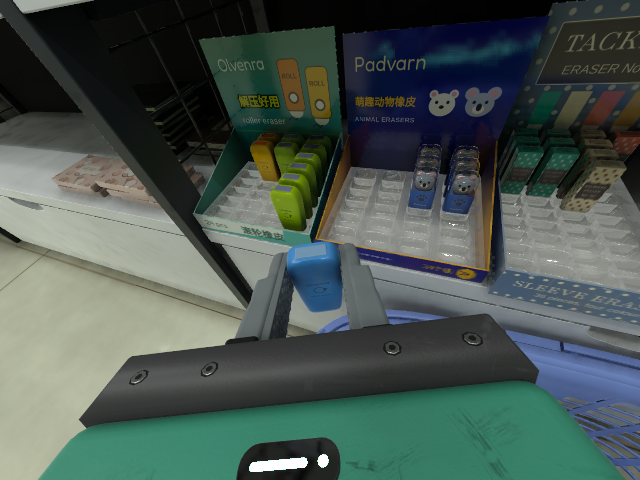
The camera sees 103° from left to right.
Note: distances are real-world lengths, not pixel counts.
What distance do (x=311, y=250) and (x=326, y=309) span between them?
60 millimetres

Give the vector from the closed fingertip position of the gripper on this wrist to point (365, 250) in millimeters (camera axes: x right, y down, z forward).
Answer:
(47, -4, 86)

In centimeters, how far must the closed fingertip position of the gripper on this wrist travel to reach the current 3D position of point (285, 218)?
12.1

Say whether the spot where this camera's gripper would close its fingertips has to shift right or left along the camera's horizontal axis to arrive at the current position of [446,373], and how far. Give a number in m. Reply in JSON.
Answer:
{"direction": "right", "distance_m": 0.032}

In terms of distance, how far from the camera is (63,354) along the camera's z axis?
1.818 ft

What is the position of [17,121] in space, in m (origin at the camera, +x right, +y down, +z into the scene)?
(-0.899, -0.352, 0.752)

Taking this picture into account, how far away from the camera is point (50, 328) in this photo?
0.60 m

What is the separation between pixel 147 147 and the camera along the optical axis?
24.7 centimetres

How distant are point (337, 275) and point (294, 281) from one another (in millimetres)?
25

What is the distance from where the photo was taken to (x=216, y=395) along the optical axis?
0.06 meters

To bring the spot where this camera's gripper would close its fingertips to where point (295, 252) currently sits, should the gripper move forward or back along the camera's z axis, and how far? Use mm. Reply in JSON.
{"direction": "back", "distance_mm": 25}

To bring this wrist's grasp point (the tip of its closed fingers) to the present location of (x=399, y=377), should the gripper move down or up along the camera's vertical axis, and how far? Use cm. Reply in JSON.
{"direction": "down", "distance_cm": 1.8}

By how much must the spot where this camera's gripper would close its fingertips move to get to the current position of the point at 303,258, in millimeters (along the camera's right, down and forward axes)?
(-6, -4, -27)

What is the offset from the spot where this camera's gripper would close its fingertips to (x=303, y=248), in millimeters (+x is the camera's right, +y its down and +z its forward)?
(-7, -9, -24)

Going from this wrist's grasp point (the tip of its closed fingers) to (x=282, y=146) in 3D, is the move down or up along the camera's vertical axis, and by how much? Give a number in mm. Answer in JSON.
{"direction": "up", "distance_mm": 126}

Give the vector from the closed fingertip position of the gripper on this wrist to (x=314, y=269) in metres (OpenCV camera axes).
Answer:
(-0.001, 0.002, -0.024)

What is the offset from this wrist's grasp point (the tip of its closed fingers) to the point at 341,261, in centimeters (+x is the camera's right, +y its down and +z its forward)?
(1.4, -0.2, -2.5)

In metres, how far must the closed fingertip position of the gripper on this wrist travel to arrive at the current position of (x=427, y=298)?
0.17

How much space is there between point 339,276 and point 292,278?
0.03 meters

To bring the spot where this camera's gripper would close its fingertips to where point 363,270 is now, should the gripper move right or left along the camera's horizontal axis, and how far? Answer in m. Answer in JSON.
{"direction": "right", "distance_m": 0.024}
